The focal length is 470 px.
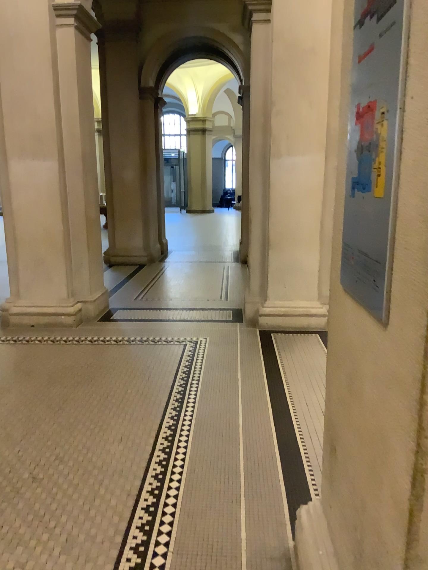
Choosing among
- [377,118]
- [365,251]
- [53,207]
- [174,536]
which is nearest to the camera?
[377,118]

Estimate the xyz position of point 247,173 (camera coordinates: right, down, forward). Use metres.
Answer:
(0.36, -1.10, 4.95)

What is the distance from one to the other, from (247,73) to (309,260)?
1977 mm

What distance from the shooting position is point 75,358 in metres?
4.08

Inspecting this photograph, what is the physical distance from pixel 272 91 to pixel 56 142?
2210mm

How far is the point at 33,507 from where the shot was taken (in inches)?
86.5

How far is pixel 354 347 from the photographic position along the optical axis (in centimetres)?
135

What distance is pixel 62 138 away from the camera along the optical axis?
15.8ft

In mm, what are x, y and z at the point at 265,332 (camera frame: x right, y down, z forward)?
(529, 538, 4812)

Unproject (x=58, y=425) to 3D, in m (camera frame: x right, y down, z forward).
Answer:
(-0.96, 0.91, 2.94)

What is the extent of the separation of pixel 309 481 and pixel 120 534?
977 mm

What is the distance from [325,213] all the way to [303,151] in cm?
69

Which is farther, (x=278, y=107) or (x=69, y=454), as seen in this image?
(x=278, y=107)

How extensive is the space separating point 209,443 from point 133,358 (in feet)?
4.88

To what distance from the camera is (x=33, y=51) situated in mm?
4613

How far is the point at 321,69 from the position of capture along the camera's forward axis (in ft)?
15.0

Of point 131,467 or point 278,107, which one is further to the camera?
point 278,107

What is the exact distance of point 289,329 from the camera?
15.9ft

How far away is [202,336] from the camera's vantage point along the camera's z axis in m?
4.62

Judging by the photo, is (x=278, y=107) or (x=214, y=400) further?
(x=278, y=107)

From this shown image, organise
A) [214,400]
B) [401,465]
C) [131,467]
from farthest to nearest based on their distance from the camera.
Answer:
[214,400] → [131,467] → [401,465]

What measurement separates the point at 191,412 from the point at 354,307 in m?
2.04

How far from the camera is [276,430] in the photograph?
290 cm
